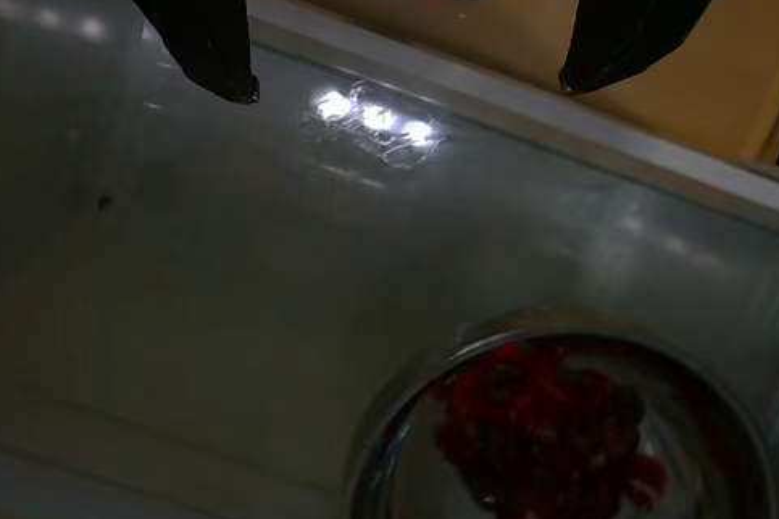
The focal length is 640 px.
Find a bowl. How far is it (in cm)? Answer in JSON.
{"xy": [560, 444], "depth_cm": 30.9}
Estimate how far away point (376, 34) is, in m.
0.307
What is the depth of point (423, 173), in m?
0.356
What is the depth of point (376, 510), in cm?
27.3
